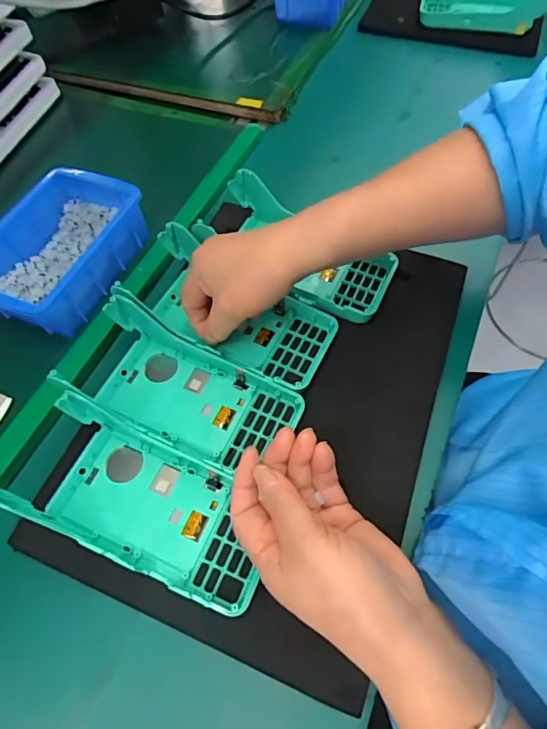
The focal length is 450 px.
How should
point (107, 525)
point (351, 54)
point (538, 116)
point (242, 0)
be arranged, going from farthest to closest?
point (242, 0)
point (351, 54)
point (107, 525)
point (538, 116)

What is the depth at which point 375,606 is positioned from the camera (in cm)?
22.0

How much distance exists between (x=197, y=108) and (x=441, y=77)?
0.32 metres

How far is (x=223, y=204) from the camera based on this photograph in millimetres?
460

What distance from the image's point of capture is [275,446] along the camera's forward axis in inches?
11.12

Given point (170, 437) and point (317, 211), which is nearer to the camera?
point (317, 211)

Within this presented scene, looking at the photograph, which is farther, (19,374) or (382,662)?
(19,374)

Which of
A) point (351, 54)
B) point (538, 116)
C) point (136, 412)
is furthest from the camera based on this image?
point (351, 54)

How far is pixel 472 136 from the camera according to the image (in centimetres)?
27.6

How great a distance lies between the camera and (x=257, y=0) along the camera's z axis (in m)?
0.65

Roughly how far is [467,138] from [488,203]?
45 millimetres

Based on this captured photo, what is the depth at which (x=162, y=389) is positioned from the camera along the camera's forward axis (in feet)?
1.18

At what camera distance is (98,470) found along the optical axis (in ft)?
1.10

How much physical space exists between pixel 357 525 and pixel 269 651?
0.10m

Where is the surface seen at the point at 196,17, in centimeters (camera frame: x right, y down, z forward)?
(-10.6, -48.0, 59.2)

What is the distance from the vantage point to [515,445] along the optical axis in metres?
0.27

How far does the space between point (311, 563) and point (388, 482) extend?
0.407 feet

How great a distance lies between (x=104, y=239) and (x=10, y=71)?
1.064ft

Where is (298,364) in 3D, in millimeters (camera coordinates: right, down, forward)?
(21, -1, 369)

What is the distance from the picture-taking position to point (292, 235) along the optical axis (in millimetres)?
296

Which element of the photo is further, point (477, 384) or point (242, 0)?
point (242, 0)

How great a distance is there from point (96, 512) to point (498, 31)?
753mm

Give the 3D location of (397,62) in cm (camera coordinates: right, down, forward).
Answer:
(16.7, -40.7, 56.9)
